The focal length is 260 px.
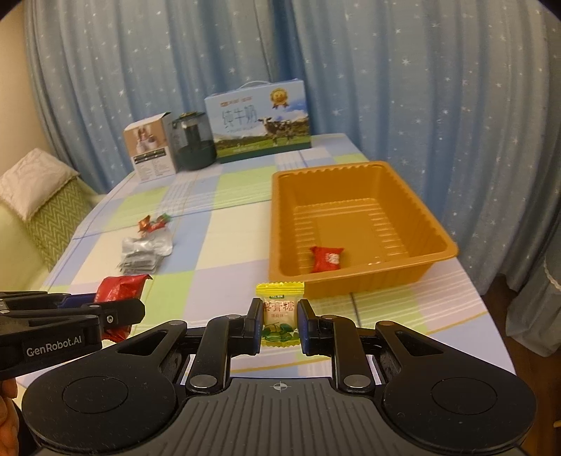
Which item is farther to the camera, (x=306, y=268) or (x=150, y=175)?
(x=150, y=175)

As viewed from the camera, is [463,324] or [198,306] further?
[198,306]

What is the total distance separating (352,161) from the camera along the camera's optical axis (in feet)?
2.025

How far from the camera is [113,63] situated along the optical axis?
81.1 cm

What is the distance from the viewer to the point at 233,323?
9.4 centimetres

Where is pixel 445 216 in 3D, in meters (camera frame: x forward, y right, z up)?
(1.025, 0.754, 0.120)

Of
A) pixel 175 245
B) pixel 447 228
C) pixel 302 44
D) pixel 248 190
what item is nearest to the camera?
pixel 175 245

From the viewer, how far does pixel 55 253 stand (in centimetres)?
97.0

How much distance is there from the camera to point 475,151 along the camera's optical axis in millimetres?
774

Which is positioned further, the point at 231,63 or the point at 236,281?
the point at 231,63

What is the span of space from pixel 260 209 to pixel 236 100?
35.5cm

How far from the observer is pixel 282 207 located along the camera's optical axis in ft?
1.316

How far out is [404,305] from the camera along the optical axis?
0.283 meters

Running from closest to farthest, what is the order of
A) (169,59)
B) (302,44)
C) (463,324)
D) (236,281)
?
1. (463,324)
2. (236,281)
3. (302,44)
4. (169,59)

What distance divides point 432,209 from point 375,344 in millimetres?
1115

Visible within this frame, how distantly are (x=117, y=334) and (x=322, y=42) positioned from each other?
0.914 m

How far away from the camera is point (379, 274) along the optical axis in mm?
278

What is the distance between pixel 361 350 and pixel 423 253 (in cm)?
28.8

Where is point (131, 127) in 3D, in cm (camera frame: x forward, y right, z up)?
(64.0, -43.8, 34.2)

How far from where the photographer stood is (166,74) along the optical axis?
0.839 meters

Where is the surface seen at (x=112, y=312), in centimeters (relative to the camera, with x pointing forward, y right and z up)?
(14.2, -10.8, -4.5)

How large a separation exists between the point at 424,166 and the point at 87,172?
1.783 metres

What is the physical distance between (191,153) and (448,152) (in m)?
0.920
